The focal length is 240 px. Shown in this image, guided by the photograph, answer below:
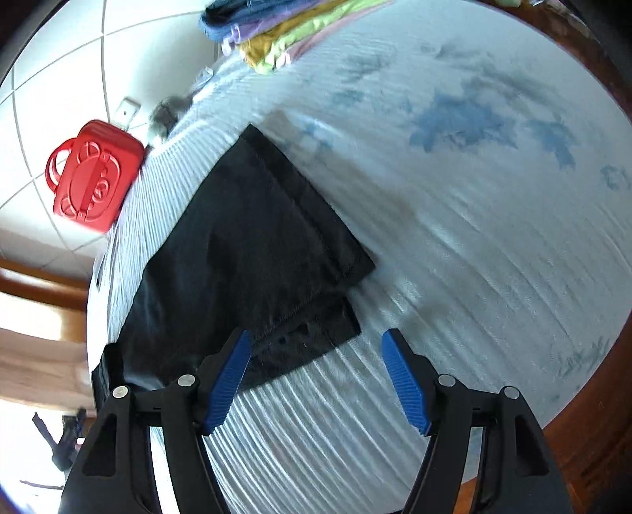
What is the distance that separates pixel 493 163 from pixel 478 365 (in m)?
0.114

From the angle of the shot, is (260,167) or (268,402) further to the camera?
(260,167)

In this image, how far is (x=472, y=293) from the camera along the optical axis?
0.103 meters

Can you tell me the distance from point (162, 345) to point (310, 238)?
0.670 feet

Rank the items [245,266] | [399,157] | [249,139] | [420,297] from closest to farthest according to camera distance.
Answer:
[420,297] < [399,157] < [245,266] < [249,139]

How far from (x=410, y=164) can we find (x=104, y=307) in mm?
733

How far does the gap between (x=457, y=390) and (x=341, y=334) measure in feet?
0.249

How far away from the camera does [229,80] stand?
0.334m

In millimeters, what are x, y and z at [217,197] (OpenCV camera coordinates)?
(-93, -69, 219)

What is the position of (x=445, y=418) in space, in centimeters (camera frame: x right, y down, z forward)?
(3.9, 4.4, 5.3)

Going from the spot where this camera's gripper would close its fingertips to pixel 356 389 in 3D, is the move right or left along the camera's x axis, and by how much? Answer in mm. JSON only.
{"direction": "right", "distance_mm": 24}

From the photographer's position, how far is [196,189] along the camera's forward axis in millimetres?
249

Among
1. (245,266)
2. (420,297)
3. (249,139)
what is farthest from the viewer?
(249,139)

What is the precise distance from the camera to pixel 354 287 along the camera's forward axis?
0.138m

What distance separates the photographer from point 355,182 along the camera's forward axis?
0.501 ft

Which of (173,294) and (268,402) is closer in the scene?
(268,402)

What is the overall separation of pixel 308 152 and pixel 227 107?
0.225 metres

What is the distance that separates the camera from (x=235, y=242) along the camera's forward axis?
191 millimetres

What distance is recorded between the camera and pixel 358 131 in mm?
160

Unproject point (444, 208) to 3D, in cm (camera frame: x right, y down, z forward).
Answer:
(7.3, -3.3, 11.9)

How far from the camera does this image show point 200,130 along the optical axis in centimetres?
32.4

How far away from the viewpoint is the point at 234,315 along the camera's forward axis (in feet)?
0.573

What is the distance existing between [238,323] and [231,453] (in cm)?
12.5

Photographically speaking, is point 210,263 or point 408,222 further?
point 210,263

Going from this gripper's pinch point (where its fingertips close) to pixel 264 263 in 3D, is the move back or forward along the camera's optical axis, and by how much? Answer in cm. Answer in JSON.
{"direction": "forward", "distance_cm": 4.1}

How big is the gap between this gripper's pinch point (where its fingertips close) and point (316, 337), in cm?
1.1

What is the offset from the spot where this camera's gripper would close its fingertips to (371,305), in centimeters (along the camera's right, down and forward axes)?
(3.1, -1.6, 0.2)
